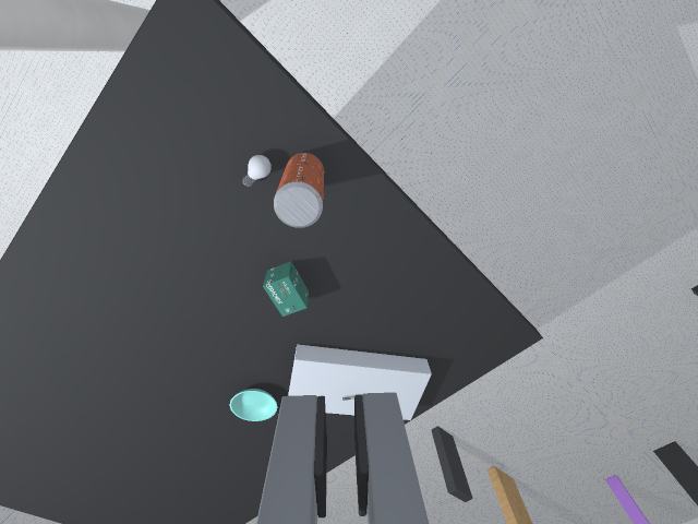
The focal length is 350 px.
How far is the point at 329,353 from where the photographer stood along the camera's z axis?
2.151 feet

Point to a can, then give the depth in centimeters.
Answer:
[300, 191], 37.0 centimeters

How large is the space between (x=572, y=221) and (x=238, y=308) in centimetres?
150.5

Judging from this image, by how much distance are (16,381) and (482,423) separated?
2297mm

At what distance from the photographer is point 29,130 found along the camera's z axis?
1.244 meters

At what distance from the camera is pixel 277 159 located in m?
0.484

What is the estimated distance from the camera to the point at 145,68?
1.384 feet

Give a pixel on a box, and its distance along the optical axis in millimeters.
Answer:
[286,288], 537 millimeters

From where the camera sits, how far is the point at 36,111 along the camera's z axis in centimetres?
121.5

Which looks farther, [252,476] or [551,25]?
[551,25]

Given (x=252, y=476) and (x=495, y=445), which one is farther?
(x=495, y=445)

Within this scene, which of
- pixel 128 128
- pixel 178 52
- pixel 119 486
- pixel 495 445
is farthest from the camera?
pixel 495 445

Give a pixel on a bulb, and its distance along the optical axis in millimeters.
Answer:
[256,169], 460 millimeters

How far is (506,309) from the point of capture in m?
0.640

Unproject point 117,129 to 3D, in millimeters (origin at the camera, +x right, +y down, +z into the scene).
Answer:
(-300, -171, 455)

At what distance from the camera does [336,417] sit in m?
0.774

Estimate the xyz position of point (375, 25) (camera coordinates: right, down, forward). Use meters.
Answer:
(0.086, -0.762, 1.135)

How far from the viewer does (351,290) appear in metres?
0.603

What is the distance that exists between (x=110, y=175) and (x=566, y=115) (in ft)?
4.801

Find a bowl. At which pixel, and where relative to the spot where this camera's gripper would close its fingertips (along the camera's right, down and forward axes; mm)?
(253, 405), offset (-197, 258, 640)

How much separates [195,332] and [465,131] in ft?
3.813
